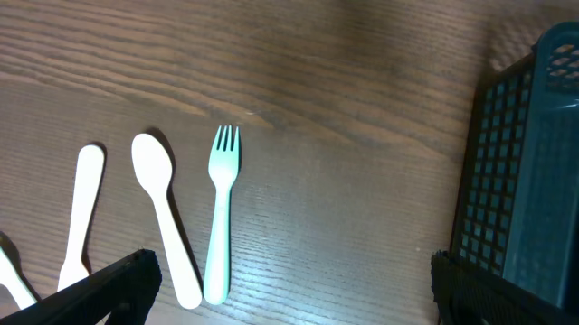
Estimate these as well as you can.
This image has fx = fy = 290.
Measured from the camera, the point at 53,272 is 10.6 inches away.
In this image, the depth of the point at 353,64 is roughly 10.4 inches.
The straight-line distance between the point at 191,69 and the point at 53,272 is 8.9 inches.
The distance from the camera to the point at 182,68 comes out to 10.5 inches.
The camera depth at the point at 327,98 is 10.4 inches.
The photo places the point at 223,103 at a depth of 10.5 inches.
